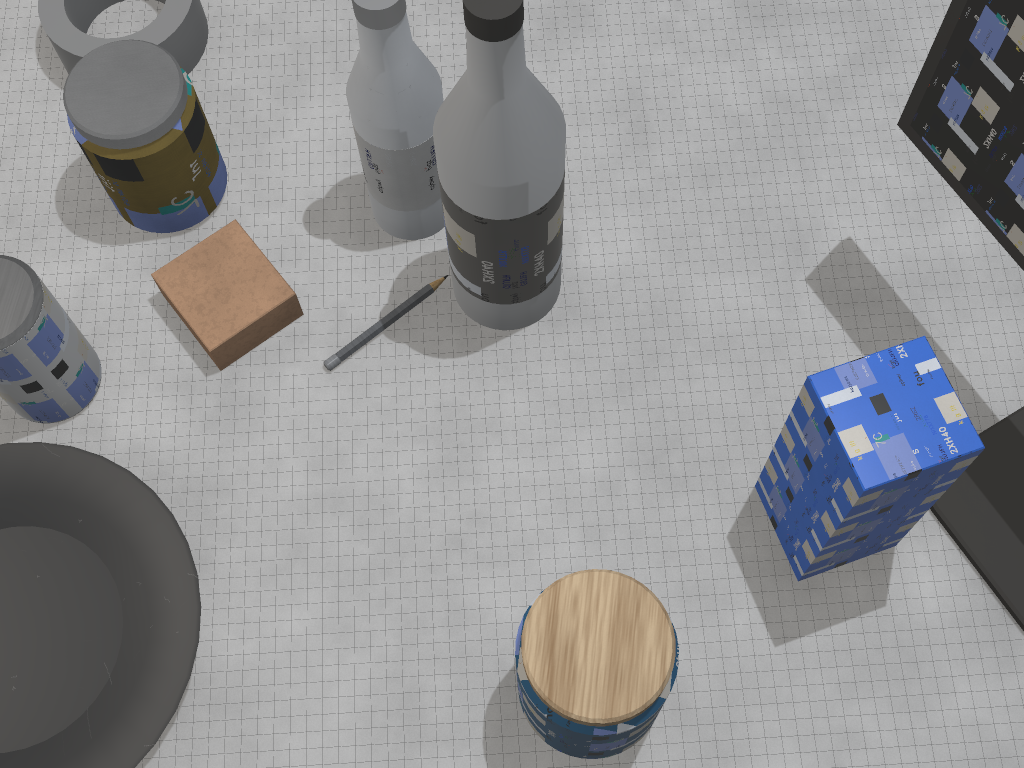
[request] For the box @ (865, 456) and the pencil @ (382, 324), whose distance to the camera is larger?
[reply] the pencil
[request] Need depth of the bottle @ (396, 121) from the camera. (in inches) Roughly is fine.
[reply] 31 inches
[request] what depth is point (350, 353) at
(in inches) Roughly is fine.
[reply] 35 inches
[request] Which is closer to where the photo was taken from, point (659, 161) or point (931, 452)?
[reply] point (931, 452)
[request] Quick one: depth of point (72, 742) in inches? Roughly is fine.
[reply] 31 inches
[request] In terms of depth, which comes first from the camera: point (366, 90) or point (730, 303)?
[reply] point (366, 90)
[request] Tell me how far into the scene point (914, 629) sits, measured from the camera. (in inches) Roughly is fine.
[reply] 32 inches
